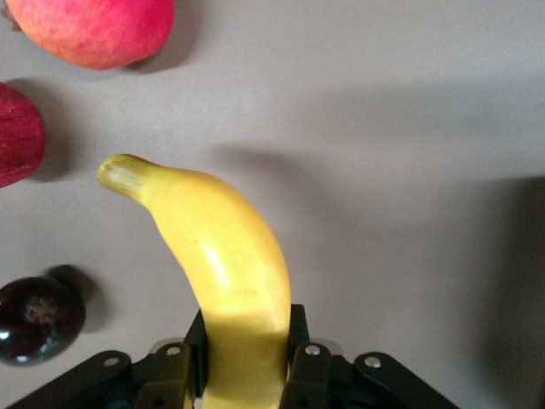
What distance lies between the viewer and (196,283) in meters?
0.124

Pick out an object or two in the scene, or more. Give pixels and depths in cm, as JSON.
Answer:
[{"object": "dark maroon fruit", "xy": [33, 317], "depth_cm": 21.9}, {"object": "yellow banana", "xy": [226, 255], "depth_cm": 11.7}]

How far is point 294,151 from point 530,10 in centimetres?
15.0

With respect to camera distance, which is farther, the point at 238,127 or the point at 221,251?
the point at 238,127

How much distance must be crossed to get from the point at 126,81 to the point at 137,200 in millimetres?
126

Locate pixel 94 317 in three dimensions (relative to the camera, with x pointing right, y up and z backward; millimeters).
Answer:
(-141, -90, -268)

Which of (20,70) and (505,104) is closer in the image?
(505,104)

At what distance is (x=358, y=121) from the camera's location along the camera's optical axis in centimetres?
21.1

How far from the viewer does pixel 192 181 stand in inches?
4.90

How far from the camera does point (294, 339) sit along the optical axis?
0.129 metres

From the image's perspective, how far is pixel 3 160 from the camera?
19.2cm

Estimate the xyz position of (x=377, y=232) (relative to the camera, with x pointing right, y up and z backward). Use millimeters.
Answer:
(70, -19, -227)

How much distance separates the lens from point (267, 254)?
0.402 ft

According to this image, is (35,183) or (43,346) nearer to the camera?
(43,346)

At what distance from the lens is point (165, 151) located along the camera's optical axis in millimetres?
228

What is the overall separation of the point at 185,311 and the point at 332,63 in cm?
20.1

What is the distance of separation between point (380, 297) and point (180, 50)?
21.1 cm

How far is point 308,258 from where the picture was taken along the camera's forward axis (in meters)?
0.236
